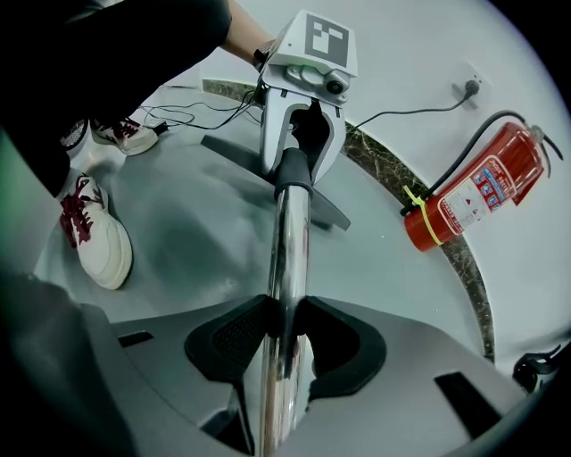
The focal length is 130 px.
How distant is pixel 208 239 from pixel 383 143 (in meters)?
0.530

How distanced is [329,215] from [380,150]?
1.152 ft

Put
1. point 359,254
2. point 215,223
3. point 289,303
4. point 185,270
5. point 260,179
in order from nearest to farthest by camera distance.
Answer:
1. point 289,303
2. point 185,270
3. point 215,223
4. point 359,254
5. point 260,179

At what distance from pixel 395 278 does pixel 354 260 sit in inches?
4.92

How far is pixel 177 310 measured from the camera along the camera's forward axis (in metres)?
0.146

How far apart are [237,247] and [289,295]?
139mm

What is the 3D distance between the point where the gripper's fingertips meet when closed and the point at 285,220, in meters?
0.063

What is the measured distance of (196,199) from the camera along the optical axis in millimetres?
229

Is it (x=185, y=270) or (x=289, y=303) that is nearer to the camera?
(x=289, y=303)

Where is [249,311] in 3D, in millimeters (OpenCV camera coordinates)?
(-24, 52, 78)

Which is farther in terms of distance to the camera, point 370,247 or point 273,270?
point 370,247

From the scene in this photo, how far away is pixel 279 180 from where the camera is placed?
130 mm

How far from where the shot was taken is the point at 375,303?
0.213m

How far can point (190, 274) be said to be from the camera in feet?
0.569

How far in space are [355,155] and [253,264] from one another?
1.557 ft

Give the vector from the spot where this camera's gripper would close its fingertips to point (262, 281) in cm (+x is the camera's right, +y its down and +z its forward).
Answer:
(-2.9, 2.4, 8.8)

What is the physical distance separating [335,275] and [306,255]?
142 mm

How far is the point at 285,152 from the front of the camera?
15.3 cm

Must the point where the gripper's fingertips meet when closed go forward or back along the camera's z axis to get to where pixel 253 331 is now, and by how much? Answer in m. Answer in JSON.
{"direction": "back", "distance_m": 0.027}

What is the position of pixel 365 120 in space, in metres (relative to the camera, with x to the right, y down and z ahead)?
(0.241, -0.340, 0.307)

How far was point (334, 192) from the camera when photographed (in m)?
0.316

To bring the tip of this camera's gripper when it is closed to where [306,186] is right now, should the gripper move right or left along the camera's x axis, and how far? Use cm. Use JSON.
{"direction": "right", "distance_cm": 2.6}

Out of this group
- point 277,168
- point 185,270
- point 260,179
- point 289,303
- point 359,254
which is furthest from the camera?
point 260,179

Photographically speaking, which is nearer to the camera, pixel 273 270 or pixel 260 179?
pixel 273 270

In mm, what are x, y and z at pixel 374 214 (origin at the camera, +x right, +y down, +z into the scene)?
(233, -43, 318)

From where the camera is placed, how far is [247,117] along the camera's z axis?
0.417m

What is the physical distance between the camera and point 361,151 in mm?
380
